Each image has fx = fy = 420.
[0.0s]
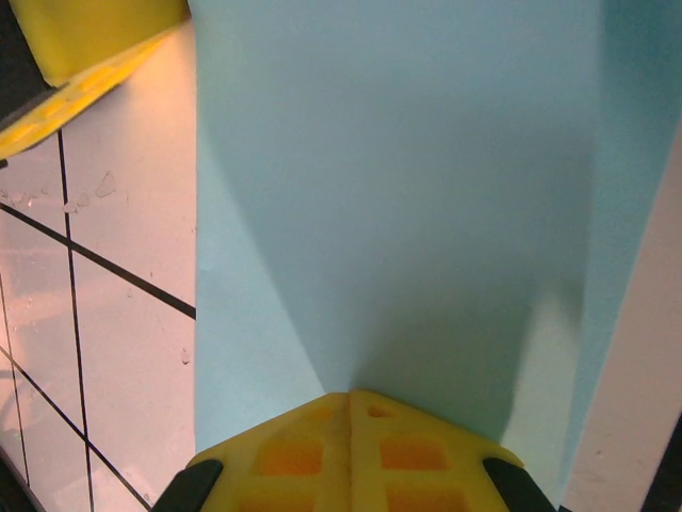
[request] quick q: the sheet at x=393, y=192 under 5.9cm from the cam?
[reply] No.
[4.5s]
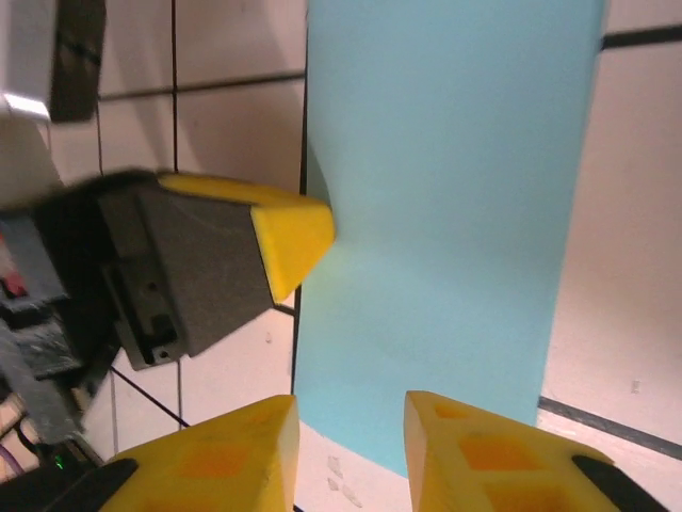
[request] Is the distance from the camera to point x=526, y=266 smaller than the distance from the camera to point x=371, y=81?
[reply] Yes.
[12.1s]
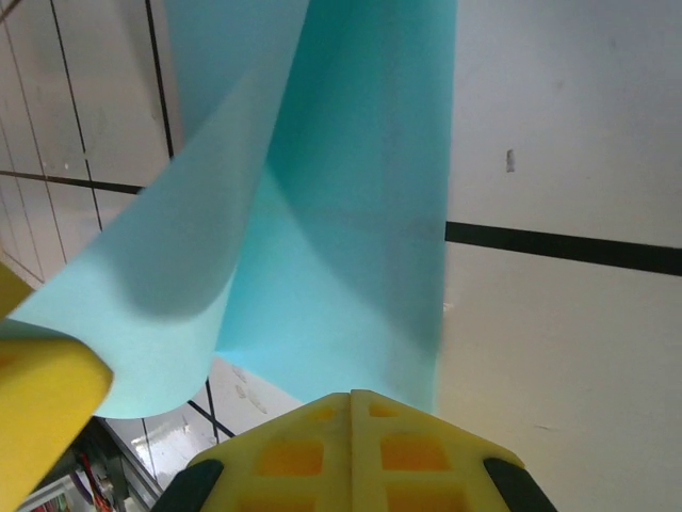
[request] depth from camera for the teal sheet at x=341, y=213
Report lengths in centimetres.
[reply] 10.1
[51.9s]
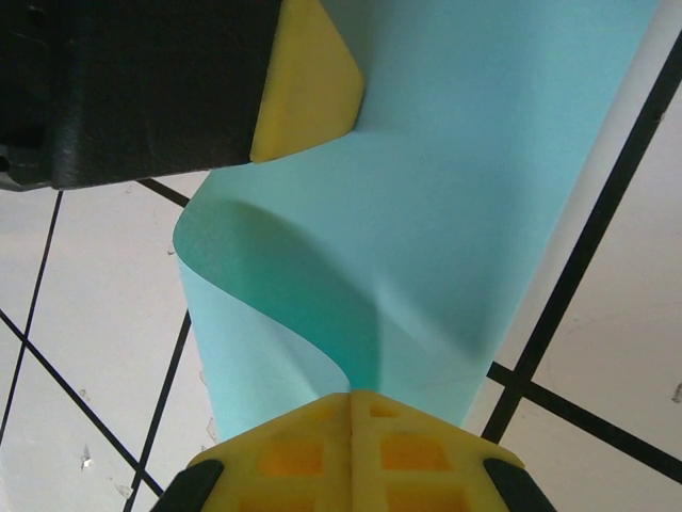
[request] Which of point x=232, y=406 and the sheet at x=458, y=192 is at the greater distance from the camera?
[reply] point x=232, y=406
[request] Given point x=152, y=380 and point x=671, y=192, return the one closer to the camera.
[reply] point x=671, y=192
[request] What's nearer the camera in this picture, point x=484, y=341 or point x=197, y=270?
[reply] point x=484, y=341
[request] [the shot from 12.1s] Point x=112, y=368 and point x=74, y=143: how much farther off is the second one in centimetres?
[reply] 13.9
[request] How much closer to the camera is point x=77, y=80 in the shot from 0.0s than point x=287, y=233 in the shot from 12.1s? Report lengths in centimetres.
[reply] 3.2
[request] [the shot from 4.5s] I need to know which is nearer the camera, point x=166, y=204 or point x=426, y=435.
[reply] point x=426, y=435
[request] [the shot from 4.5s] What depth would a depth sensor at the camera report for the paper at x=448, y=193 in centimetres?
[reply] 13.6
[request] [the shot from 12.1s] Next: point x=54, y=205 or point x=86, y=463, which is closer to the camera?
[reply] point x=54, y=205
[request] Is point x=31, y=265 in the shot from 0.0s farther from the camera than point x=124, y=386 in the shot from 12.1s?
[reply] Yes.
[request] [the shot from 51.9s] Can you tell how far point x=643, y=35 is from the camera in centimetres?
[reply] 8.1
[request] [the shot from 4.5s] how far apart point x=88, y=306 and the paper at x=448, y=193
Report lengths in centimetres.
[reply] 11.4
